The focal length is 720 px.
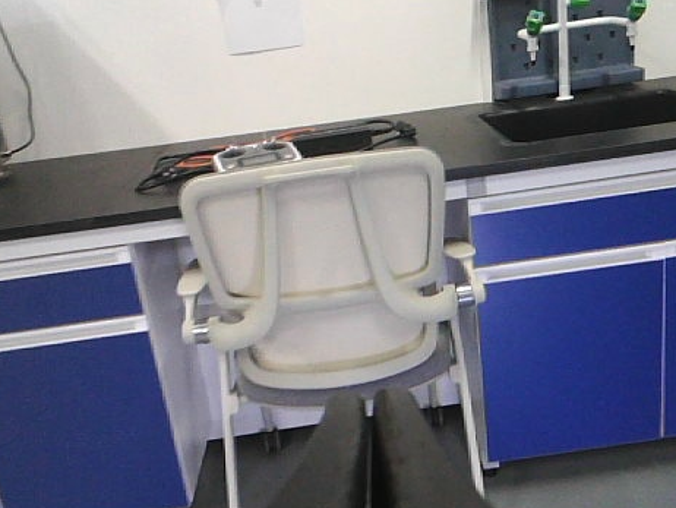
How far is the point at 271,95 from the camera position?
2006 millimetres

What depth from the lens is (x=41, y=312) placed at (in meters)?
1.44

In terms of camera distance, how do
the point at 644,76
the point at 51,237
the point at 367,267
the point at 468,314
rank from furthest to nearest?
1. the point at 644,76
2. the point at 468,314
3. the point at 51,237
4. the point at 367,267

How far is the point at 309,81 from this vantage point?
199.8 centimetres

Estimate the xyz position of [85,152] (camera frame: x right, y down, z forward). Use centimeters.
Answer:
(-68.9, -27.6, 203.0)

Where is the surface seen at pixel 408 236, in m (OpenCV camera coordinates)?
(0.120, -0.030, 1.217)

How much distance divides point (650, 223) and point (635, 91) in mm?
547

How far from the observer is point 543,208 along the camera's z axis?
140.7cm

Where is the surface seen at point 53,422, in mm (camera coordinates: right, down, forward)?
(-580, 345, 1517)

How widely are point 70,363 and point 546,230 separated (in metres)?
0.98

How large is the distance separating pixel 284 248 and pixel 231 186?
5.35 inches

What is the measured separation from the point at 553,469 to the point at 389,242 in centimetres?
79.5

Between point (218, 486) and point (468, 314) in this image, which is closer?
point (468, 314)

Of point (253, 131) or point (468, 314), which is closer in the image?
point (468, 314)

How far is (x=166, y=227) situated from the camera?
1.40 meters

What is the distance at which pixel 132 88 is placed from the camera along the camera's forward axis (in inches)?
77.87

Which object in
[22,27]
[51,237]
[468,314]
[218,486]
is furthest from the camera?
[22,27]

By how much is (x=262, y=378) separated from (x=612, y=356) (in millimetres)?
742

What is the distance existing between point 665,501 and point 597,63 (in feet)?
3.77

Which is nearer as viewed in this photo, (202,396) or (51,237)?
(51,237)

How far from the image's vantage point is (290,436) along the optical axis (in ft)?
6.39

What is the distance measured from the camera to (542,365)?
152.1 centimetres

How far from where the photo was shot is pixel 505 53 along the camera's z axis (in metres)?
1.97
